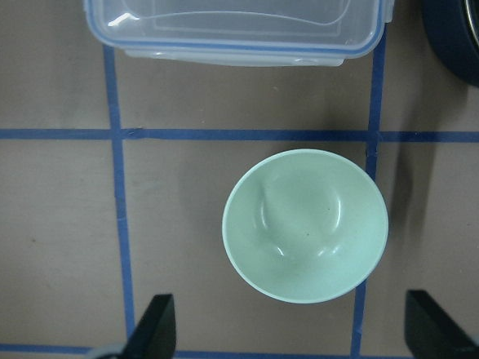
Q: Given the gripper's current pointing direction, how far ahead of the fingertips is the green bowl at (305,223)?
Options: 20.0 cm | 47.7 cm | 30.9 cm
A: 20.0 cm
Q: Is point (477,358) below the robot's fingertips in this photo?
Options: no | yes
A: yes
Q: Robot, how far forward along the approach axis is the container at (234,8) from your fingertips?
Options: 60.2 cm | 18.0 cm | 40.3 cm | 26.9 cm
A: 18.0 cm
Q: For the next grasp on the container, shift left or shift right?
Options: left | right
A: left
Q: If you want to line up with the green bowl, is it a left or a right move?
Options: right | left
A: right
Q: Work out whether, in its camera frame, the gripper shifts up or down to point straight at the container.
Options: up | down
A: up
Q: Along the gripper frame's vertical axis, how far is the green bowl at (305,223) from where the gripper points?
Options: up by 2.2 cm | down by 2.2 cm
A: down by 2.2 cm
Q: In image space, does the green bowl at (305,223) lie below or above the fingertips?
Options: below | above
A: above
